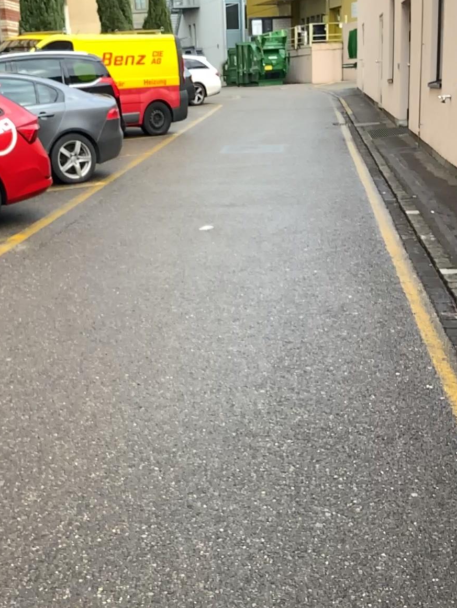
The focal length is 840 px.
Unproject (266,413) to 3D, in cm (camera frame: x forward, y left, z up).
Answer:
(373, -17, -49)

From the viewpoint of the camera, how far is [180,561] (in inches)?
104

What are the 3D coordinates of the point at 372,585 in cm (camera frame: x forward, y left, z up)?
(251, -44, -85)

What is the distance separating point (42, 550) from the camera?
8.86 ft

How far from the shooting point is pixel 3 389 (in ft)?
13.1

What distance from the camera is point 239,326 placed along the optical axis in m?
4.78

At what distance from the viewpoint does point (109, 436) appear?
3.51 m

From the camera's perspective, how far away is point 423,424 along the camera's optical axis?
3.61 meters

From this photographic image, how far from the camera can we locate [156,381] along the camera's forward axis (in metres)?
4.07

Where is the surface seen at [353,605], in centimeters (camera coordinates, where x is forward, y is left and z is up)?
(242, -36, -88)

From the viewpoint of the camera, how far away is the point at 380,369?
13.8ft

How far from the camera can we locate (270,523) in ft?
9.37
